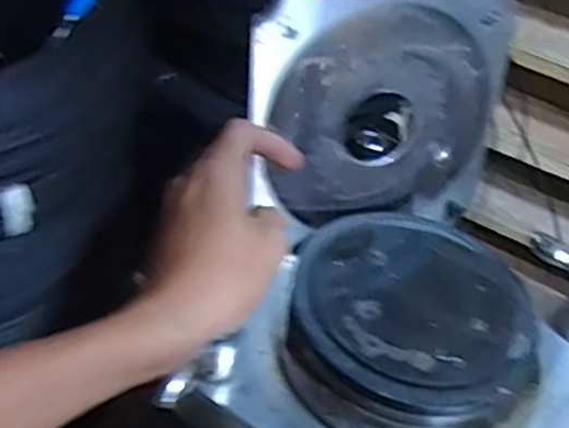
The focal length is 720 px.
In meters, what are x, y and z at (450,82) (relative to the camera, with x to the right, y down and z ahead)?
(0.108, -0.085, 0.476)

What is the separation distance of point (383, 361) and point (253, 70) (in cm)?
18.1

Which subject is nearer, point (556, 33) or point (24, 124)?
point (24, 124)

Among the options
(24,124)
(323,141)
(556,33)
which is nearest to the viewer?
(24,124)

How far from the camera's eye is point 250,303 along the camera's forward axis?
1.176 feet

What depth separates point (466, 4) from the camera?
1.485 feet

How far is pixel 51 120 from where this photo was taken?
378mm

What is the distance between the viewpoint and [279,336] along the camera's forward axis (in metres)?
0.440

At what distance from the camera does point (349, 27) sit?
1.423 ft

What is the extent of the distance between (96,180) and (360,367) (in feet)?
0.657

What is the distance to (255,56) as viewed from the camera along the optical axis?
1.362 feet

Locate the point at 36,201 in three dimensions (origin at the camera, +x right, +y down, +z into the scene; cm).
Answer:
(-14.4, -0.7, 41.4)

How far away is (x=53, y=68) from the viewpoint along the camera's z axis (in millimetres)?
359

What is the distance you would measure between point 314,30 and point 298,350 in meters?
0.191

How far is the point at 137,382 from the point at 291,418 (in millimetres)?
107

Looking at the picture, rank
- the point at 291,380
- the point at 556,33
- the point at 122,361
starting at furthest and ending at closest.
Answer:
the point at 556,33 → the point at 291,380 → the point at 122,361

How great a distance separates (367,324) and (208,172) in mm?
130

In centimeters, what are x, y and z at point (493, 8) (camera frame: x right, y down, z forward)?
(13.0, -12.8, 46.0)

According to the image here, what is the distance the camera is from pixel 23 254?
0.429 meters

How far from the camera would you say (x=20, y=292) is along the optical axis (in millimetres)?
445

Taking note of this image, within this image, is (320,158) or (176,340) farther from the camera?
(320,158)

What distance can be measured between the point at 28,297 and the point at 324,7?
0.256m

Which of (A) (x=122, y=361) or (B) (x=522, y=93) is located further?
(B) (x=522, y=93)
